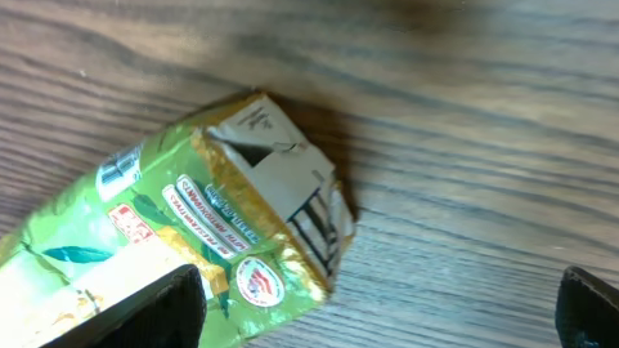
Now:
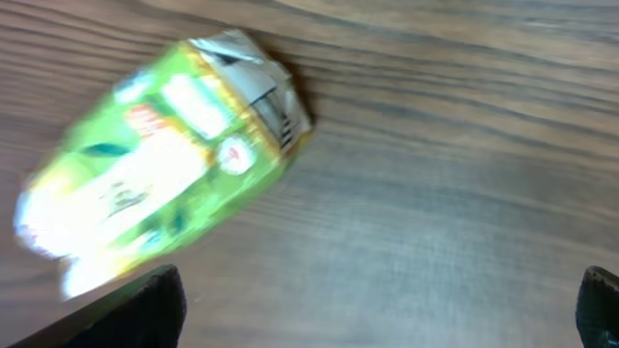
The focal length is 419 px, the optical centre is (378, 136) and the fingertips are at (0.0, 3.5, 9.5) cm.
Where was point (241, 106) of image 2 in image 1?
[274, 223]
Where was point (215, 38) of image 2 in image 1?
[239, 118]
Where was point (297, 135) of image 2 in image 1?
[341, 244]
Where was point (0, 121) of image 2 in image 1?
out of view
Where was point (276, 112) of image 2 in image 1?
[320, 225]
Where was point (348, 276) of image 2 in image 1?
out of view
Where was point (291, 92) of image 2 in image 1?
[338, 190]
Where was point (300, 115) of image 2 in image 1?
[344, 216]
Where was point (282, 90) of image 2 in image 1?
[327, 191]
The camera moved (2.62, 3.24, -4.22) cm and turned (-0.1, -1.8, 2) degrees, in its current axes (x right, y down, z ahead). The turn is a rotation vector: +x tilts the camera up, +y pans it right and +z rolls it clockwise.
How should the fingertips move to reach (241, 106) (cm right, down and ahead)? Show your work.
In image 1: (274, 223)
Lens distortion: small
Without the rotation = (274, 223) rotated by (0.1, 1.8, -2) degrees = (291, 225)
Disparity in y = 225 − 106 = 119 px
Pixels from centre = 225 − 136 = 89 px
Depth = (focal length × move down − pixels from centre × move ahead) ÷ disparity = (419 × 3.24 − 89 × (-4.22)) ÷ 119 = (1357.56 − (-375.58)) ÷ 119 = 1733.14 ÷ 119 = 14.6 cm
Right of the camera = (x − centre x) × depth ÷ focal length = (241 − 378) × 14.6 ÷ 419 = -4.8 cm
Down from the camera = (y − centre y) × depth ÷ focal length = (106 − 136) × 14.6 ÷ 419 = -1.0 cm
From the fingertips = (right, down, depth) − fingertips = (-4.8, -1.0, 14.6) − (0.0, 3.5, 9.5) = (-4.8, -4.5, 5.1) cm
Between the fingers? no
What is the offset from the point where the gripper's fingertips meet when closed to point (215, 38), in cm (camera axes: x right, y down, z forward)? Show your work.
In image 1: (239, 118)
Lens distortion: small
Without the rotation = (239, 118) rotated by (0.1, 1.8, -2) degrees = (253, 122)
Disparity in y = 122 − 38 = 84 px
Pixels from centre = 122 − 136 = -14 px
Depth = (focal length × move down − pixels from centre × move ahead) ÷ disparity = (419 × 3.24 − (-14) × (-4.22)) ÷ 84 = (1357.56 − 59.08) ÷ 84 = 1298.48 ÷ 84 = 15.5 cm
Right of the camera = (x − centre x) × depth ÷ focal length = (215 − 378) × 15.5 ÷ 419 = -6.0 cm
Down from the camera = (y − centre y) × depth ÷ focal length = (38 − 136) × 15.5 ÷ 419 = -3.6 cm
From the fingertips = (right, down, depth) − fingertips = (-6.0, -3.6, 15.5) − (0.0, 3.5, 9.5) = (-6.0, -7.1, 6.0) cm
Between the fingers? no
